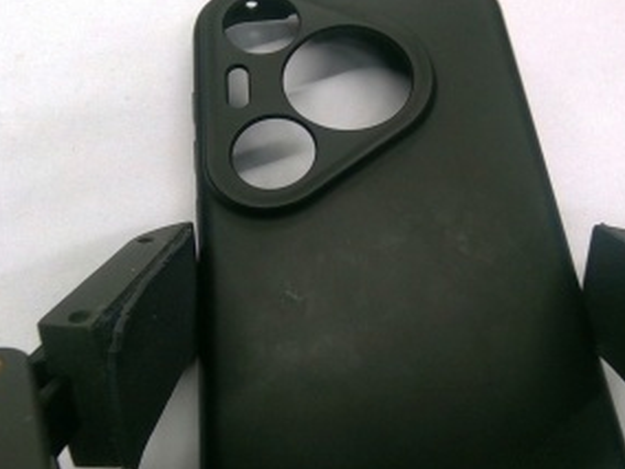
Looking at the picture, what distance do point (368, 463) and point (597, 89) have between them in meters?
0.111

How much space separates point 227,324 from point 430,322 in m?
0.036

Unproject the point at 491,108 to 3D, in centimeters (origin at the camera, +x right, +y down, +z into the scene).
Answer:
(3.7, -2.6, 9.7)

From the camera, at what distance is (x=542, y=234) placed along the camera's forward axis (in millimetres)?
87

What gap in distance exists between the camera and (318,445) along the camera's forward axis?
7.8 cm

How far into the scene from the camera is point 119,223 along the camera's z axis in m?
0.110

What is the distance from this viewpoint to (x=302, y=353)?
0.272 feet

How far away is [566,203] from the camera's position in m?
0.110

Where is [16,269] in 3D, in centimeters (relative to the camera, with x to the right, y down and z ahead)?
(-6.4, 0.8, 10.7)

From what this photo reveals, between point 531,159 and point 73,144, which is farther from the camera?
point 73,144

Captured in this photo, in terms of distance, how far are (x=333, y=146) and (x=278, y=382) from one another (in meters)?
0.045

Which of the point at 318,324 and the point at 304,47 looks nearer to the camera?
the point at 318,324

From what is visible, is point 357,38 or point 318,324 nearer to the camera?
point 318,324

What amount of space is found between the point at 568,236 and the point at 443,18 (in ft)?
0.187

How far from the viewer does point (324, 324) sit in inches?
3.31

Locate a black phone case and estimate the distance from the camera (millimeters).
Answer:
(381, 267), 87 millimeters

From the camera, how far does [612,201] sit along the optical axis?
110 mm

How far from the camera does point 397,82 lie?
0.106 m
